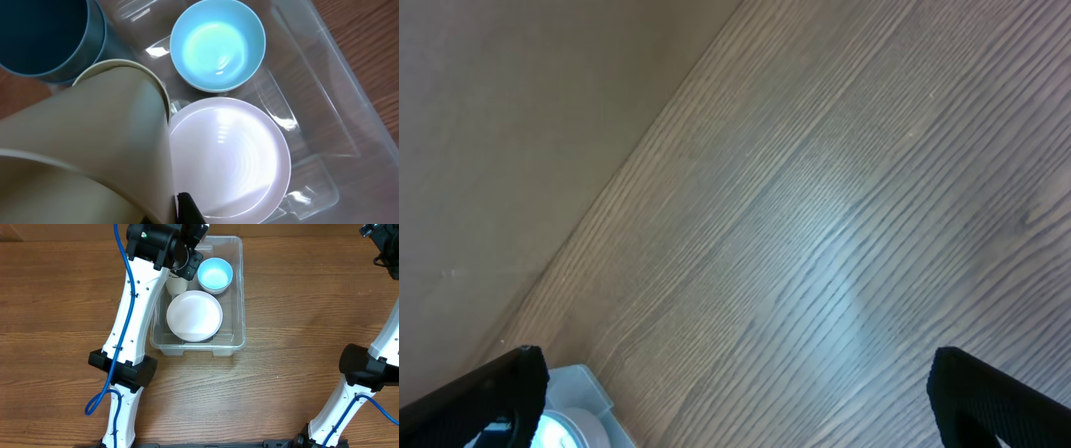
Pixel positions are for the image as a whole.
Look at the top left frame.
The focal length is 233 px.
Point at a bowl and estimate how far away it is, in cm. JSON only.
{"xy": [218, 42], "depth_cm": 32.5}
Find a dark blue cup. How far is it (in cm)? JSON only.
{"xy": [36, 29], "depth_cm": 21.3}
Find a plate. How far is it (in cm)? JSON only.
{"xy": [228, 161], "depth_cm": 33.2}
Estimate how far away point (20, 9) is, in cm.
19.5
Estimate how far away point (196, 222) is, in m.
0.067
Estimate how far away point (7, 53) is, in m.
0.186
